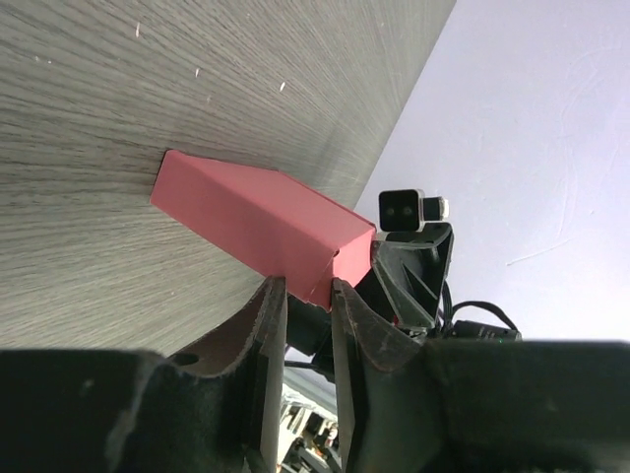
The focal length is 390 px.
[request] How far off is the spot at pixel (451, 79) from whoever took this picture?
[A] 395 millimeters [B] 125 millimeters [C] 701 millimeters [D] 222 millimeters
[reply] C
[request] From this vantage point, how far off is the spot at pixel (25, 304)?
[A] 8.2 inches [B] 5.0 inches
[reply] B
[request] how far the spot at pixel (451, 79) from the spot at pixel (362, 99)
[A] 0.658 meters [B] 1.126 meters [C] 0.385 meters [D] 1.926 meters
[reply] C
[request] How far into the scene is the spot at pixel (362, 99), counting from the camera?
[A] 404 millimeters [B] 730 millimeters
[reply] A
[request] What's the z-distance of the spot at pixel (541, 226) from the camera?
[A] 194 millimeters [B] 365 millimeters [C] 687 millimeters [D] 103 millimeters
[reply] C
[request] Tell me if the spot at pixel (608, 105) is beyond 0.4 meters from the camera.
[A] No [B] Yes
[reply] B
